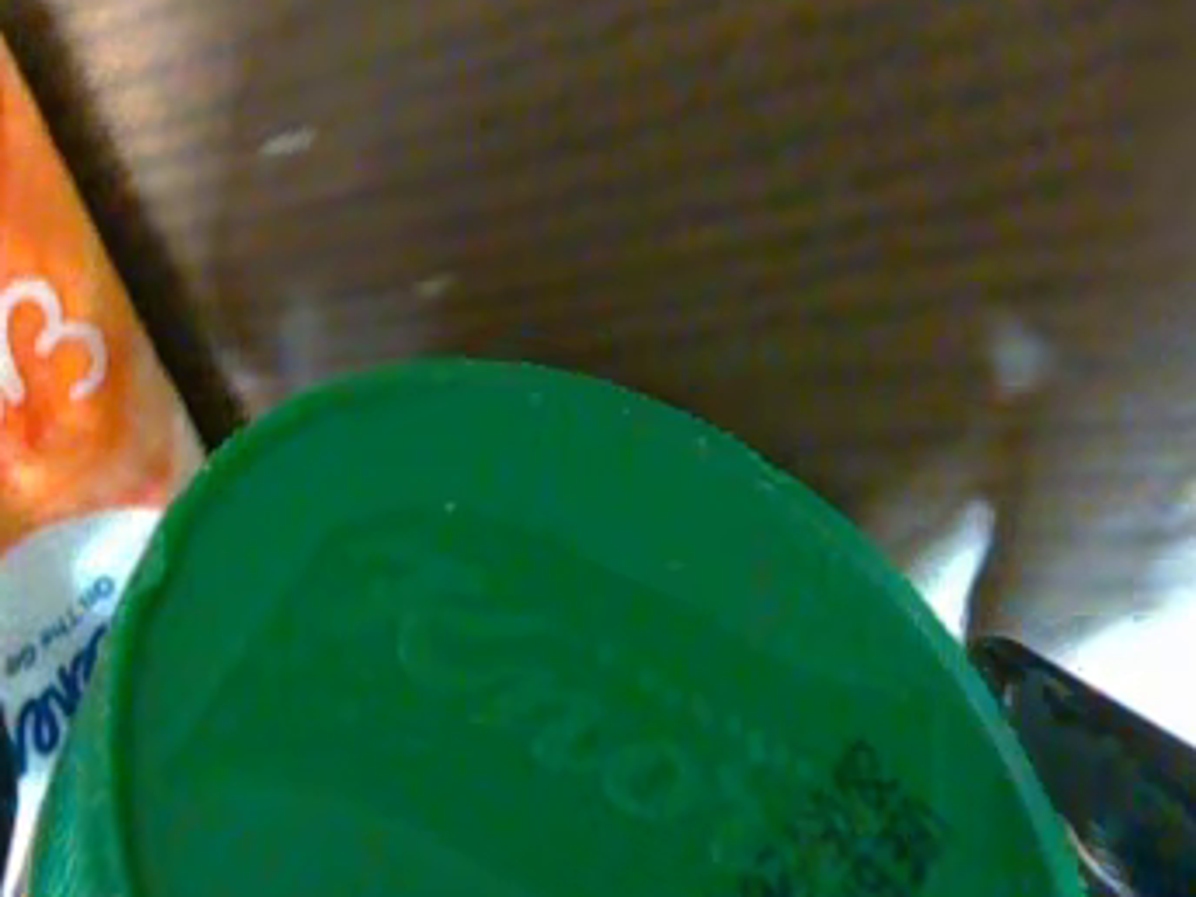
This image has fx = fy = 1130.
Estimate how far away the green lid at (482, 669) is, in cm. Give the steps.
Real size ≈ 5.5 cm
Edge pixels: (99, 669), (968, 669)
Size in pixels = 968 - 99 = 869 px
Depth = focal length × real size / size in pixels = 1130 × 5.5 / 869 = 7.2 cm
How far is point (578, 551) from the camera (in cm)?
7.4
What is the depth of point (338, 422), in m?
0.079
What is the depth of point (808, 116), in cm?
7.8
